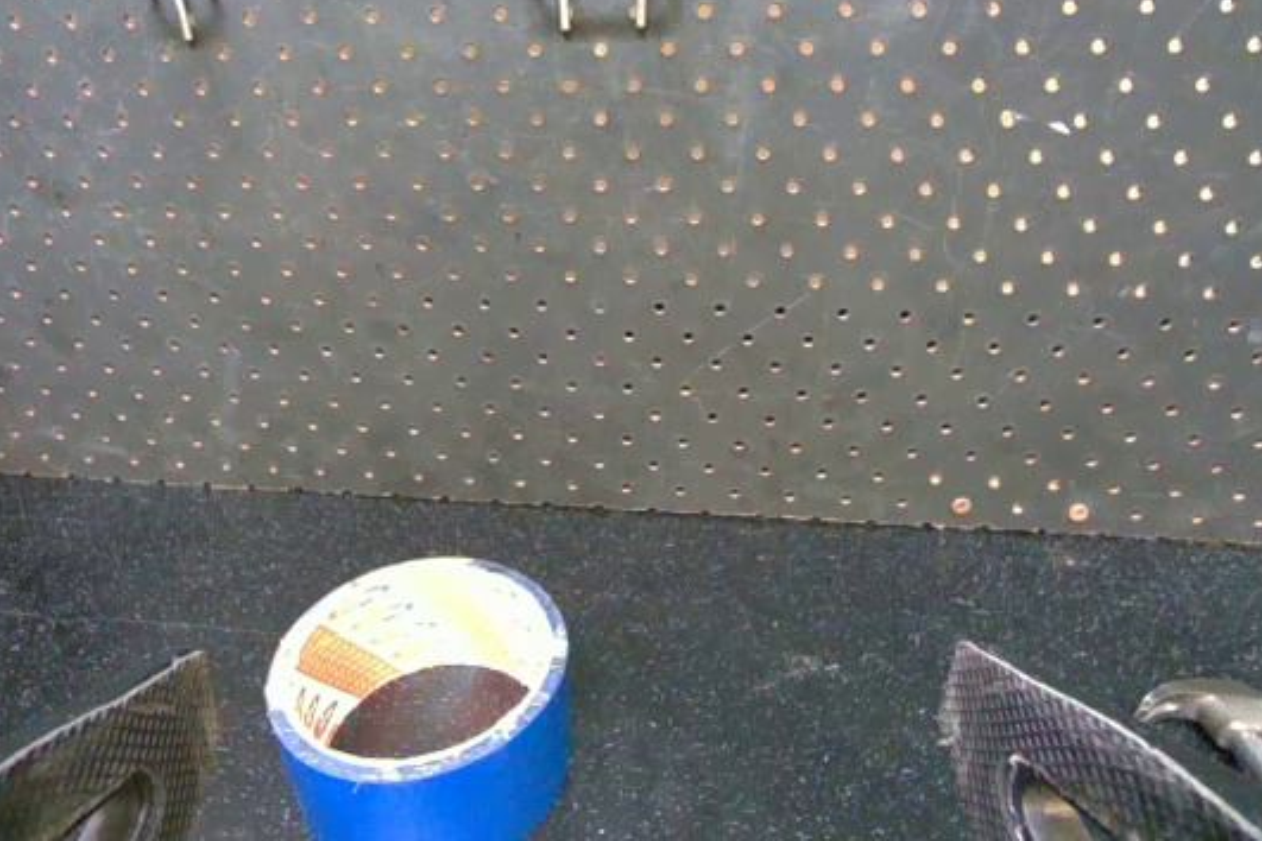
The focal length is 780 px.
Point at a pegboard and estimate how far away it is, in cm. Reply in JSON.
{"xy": [847, 255], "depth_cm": 31.4}
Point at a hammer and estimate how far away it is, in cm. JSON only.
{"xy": [1241, 718], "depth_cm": 25.8}
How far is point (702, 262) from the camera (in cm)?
32.2
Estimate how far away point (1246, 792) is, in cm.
6.4
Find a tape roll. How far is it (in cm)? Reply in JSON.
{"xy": [419, 675], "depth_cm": 29.1}
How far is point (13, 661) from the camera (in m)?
0.306
